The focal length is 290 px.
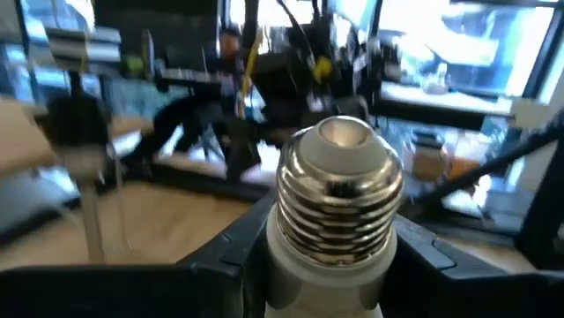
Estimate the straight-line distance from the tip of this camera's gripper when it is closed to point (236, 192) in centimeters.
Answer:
44.7

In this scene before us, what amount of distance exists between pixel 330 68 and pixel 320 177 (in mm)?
308

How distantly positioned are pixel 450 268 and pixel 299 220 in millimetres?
33

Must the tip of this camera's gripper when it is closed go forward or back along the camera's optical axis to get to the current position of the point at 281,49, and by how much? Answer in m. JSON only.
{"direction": "forward", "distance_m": 0.200}

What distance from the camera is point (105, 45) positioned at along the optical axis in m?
2.00

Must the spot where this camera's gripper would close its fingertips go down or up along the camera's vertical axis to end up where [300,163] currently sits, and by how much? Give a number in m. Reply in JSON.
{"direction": "up", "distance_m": 0.018}

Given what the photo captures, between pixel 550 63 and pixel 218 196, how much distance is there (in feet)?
11.15

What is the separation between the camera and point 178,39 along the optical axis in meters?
3.04

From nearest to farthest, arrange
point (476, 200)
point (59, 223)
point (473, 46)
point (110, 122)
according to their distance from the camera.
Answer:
point (110, 122), point (59, 223), point (476, 200), point (473, 46)

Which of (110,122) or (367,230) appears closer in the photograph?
(367,230)

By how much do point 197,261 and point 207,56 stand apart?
95.53 inches

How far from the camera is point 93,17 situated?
120.22 inches

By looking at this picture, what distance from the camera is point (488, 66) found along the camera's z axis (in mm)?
2802

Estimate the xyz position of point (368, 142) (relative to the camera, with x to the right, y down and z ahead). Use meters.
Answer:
(0.020, -0.004, 0.068)

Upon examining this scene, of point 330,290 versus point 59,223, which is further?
point 59,223

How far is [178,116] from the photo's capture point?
7.628 ft

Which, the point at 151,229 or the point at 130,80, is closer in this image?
the point at 151,229

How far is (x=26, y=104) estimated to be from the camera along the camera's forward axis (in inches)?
30.12

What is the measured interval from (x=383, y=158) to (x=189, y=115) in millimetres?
2359

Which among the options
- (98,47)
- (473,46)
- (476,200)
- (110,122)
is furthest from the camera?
(473,46)

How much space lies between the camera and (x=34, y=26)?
3.09m

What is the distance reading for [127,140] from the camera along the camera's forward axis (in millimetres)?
707

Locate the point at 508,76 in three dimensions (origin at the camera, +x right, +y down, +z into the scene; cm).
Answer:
(221.0, -83.8, 278.7)

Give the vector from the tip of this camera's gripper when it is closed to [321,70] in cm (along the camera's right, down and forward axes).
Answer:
(3.4, -12.7, 22.9)

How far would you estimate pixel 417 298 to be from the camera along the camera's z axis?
6.4 centimetres

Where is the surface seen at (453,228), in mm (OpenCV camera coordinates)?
(291, 115, 487)

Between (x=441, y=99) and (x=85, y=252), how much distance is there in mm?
917
